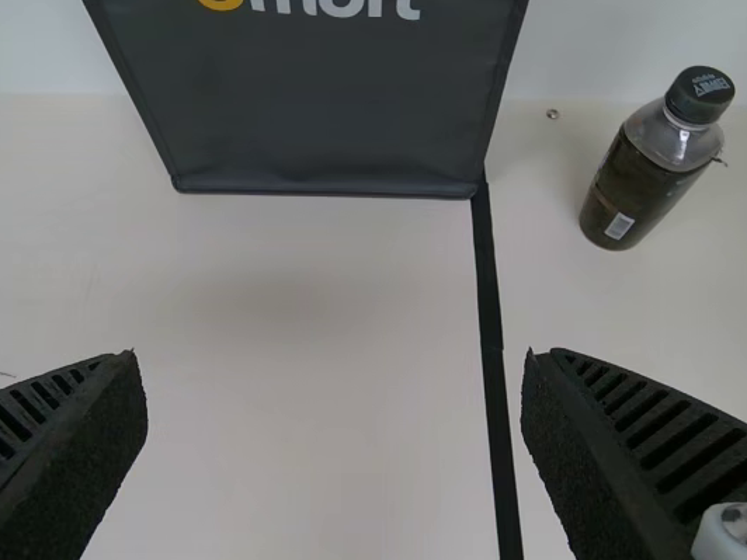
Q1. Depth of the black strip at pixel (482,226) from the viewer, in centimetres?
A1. 52.4 centimetres.

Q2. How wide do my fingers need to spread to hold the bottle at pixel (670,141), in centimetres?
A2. 7.0 centimetres.

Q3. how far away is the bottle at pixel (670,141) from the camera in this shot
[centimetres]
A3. 40.0 centimetres.

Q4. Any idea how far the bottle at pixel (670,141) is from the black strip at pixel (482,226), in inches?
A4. 6.8 inches.

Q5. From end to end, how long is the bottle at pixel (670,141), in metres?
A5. 0.166 metres.

